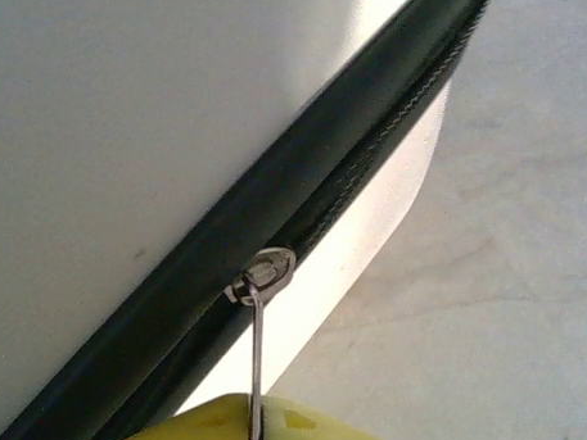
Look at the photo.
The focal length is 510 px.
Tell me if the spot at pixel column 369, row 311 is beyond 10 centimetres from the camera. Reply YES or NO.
YES

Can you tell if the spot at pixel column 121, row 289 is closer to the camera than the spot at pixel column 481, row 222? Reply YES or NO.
YES

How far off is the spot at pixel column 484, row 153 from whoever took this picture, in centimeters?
21.2

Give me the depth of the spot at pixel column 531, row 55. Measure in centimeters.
22.6

